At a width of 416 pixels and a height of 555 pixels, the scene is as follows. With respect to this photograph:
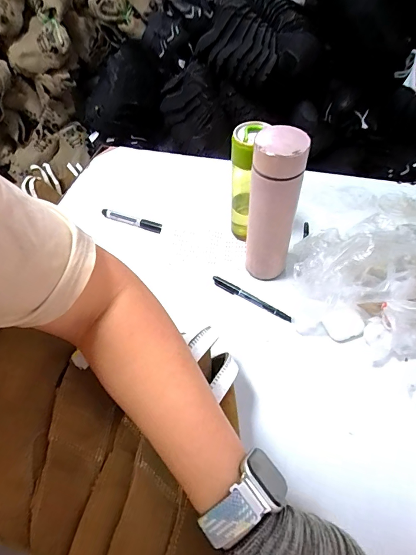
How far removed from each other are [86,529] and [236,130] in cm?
48.0

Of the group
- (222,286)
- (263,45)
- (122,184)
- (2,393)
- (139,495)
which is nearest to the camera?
(139,495)

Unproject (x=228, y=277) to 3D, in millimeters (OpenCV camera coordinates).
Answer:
(33, 0, 567)

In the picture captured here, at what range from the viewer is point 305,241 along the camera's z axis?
55.6cm

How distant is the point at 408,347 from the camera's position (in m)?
0.467

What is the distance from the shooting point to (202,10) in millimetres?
1572

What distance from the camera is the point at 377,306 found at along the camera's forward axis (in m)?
0.501

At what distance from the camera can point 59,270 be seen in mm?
243

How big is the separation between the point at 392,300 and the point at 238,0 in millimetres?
1696

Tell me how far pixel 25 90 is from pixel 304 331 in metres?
1.970

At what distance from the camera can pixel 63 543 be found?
27.5cm

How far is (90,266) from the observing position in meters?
0.258

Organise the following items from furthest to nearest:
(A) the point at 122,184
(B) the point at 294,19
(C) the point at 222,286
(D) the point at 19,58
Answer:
(D) the point at 19,58
(B) the point at 294,19
(A) the point at 122,184
(C) the point at 222,286

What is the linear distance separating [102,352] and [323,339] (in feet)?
1.102

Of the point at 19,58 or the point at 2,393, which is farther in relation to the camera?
the point at 19,58

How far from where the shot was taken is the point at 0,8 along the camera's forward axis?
1548 mm

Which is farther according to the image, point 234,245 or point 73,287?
point 234,245

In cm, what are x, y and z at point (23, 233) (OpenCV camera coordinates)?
(-11.6, -2.8, 22.2)

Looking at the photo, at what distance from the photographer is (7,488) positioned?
0.285m

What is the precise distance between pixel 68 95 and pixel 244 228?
164.3cm

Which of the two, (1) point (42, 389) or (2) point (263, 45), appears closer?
(1) point (42, 389)

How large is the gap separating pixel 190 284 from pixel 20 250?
1.224 ft

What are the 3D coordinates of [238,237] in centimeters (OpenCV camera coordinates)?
(5.5, -7.1, 62.5)
